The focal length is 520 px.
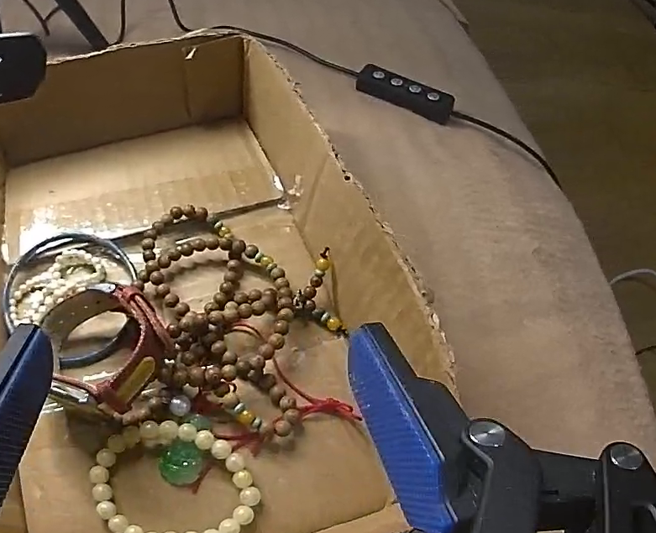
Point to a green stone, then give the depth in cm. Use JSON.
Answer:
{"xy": [179, 460], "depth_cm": 19.0}

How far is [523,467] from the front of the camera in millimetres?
77

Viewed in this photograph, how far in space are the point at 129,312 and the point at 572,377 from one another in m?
0.222

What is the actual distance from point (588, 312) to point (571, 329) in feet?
0.066

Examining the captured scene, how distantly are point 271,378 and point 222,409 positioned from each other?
0.080 feet

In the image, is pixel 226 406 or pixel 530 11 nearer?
pixel 226 406

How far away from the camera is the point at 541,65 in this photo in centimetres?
103.1

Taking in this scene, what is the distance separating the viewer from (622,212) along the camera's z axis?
0.800 m

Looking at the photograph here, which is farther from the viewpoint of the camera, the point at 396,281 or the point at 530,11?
the point at 530,11

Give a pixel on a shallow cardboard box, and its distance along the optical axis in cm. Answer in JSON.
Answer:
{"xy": [388, 242], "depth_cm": 19.8}

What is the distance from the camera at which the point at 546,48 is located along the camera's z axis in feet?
3.544

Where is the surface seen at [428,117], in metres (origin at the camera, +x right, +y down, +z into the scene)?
(0.071, -0.098, 0.338)

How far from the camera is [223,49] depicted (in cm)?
27.0

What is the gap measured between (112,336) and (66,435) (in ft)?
0.171

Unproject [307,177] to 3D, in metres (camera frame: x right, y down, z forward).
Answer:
(-0.010, -0.043, 0.247)

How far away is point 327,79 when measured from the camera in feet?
1.159

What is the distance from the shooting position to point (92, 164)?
275 mm

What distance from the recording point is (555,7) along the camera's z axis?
1220 millimetres

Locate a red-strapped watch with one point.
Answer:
[126,352]
